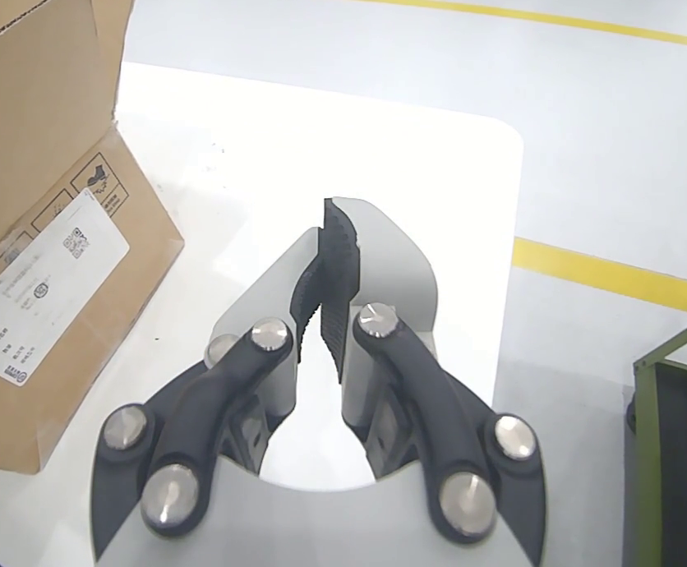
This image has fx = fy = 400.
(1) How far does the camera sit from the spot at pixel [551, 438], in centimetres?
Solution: 93.2 centimeters
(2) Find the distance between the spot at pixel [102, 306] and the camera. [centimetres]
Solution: 33.3 centimeters
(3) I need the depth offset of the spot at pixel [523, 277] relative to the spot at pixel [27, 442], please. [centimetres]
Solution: 83.2 centimeters
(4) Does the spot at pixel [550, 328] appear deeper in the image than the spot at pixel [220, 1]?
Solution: No
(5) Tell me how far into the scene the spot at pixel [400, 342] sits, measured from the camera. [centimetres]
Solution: 8.5 centimeters
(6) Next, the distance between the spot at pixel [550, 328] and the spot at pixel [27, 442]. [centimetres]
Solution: 108.8 centimeters
